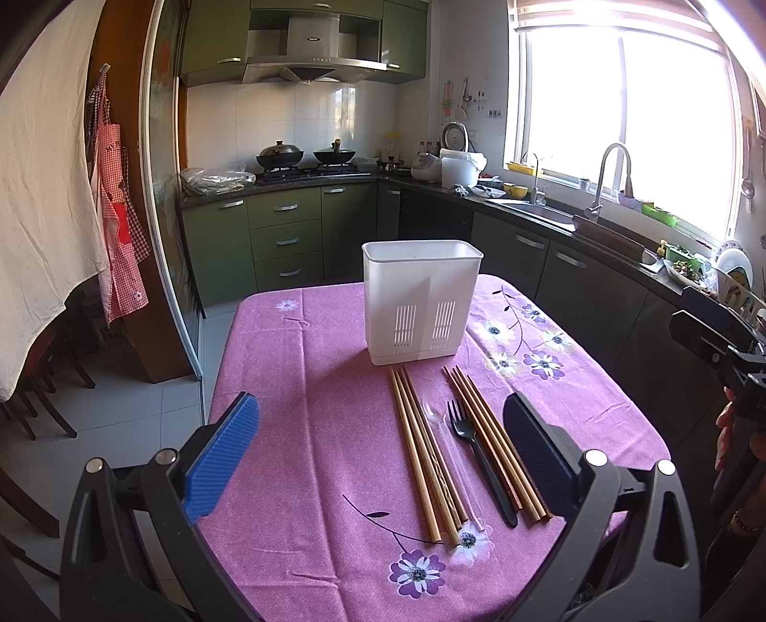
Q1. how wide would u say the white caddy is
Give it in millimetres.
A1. The white caddy: about 142 millimeters.

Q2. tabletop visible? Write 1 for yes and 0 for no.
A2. 1

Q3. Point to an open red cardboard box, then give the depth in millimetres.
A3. I don't see any open red cardboard box in this image.

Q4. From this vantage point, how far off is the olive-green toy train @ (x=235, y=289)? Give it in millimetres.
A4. I don't see the olive-green toy train anywhere in the frame.

